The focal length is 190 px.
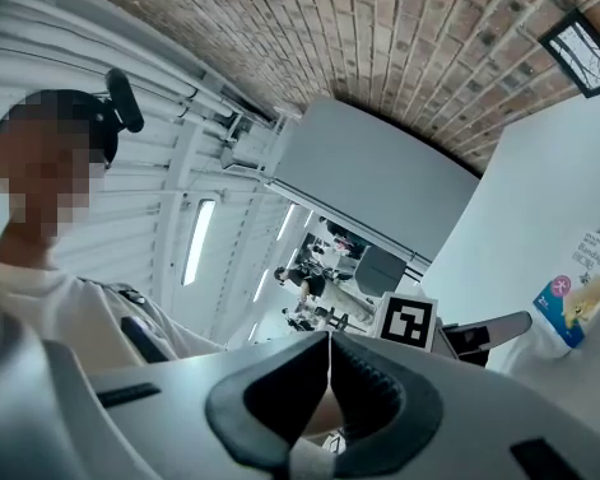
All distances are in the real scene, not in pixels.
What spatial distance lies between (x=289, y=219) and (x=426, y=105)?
3.796 m

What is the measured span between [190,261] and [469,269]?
106.80 inches

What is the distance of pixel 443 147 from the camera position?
76.8cm

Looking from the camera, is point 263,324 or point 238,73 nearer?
point 238,73

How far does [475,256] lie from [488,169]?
308 millimetres

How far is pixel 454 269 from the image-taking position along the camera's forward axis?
41.1 centimetres

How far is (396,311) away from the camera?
0.196 m

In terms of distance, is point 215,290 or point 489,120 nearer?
point 489,120

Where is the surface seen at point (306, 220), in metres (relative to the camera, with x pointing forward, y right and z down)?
(4.256, 0.135, -0.423)

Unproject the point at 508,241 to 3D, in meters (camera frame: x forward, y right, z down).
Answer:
(0.254, 0.417, 0.003)

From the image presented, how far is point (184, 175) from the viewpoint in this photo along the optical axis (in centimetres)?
187.0

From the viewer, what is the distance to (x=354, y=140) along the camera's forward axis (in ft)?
2.759

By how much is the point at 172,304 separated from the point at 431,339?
3.689 meters

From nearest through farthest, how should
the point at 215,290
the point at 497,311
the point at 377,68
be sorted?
the point at 497,311 < the point at 377,68 < the point at 215,290

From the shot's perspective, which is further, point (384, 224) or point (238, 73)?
point (238, 73)

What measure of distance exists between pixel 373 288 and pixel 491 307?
1.326 m

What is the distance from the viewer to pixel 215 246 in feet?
11.566

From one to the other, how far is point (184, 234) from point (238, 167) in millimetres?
1194

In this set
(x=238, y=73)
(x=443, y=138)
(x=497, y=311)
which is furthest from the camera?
(x=238, y=73)

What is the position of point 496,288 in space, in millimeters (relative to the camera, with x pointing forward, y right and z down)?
(247, 366, 96)

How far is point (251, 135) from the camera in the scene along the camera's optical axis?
222.6 cm

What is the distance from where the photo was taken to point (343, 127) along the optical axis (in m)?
0.844

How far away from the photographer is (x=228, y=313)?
4511 millimetres
